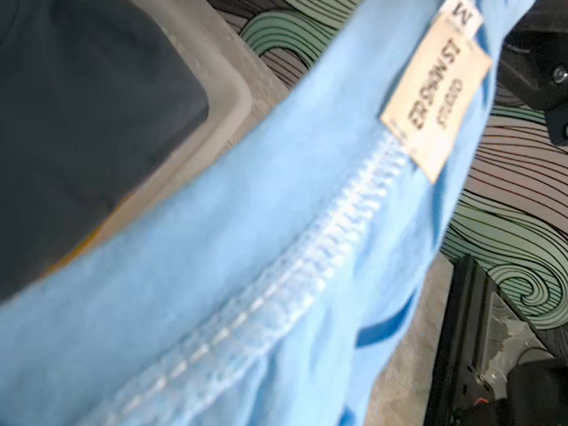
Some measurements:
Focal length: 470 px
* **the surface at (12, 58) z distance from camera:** 14.0 inches
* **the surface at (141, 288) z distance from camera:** 2.6 inches
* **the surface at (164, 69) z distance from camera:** 17.1 inches
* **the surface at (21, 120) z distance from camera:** 13.4 inches
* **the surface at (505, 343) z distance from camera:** 27.3 inches
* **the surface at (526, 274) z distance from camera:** 30.4 inches
